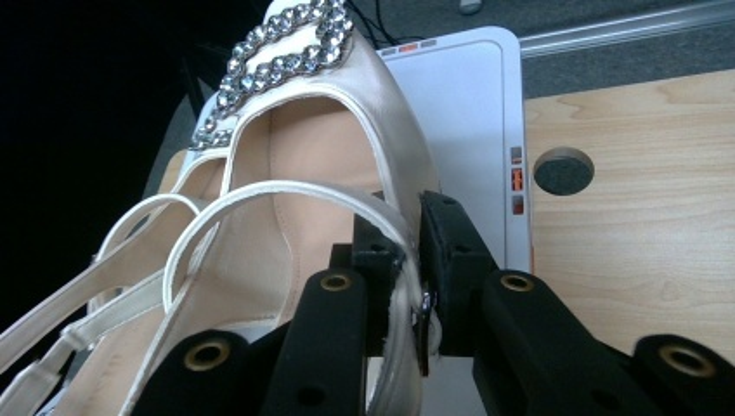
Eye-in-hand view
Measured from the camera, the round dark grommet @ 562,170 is 34 cm away.
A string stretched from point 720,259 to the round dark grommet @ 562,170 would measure 13 cm.
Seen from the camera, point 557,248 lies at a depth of 32 cm.
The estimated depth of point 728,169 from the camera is 29 cm.
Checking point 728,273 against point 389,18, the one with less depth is point 728,273.
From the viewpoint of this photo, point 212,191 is 23 cm away.
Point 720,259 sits 27 cm from the camera.
